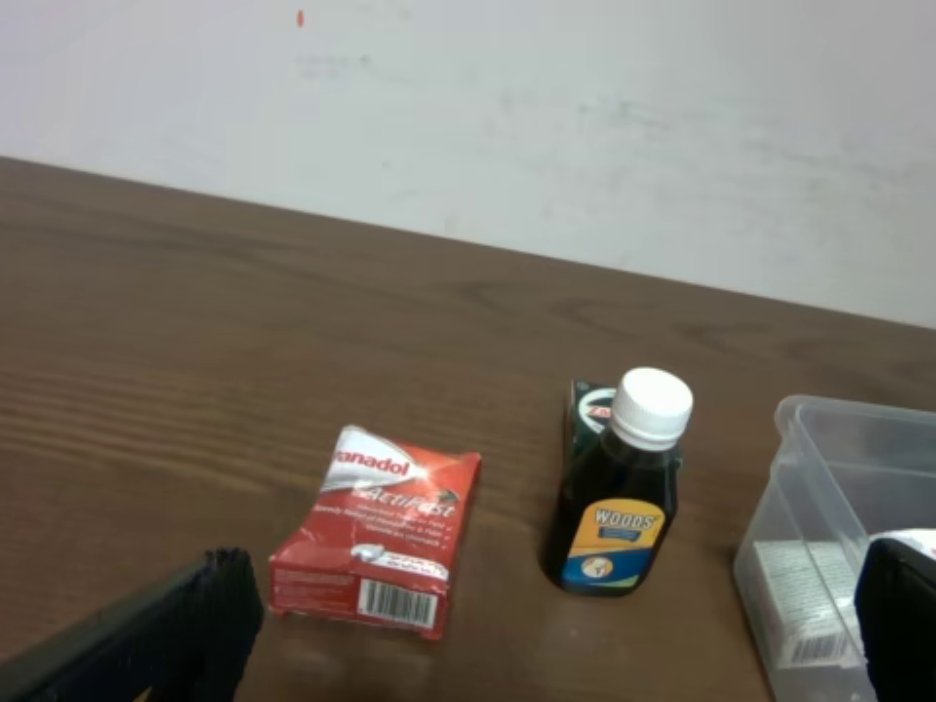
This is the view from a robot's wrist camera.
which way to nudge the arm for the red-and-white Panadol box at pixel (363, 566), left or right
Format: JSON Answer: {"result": "left"}
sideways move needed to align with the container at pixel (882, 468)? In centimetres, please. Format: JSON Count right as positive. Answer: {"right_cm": 16.8}
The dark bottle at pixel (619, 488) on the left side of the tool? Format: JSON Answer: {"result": false}
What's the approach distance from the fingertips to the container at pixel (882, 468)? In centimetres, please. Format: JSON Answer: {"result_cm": 18.3}
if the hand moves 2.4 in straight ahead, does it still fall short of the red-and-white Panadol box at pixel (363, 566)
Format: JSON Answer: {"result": true}
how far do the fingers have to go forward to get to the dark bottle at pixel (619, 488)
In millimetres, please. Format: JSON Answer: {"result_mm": 137}
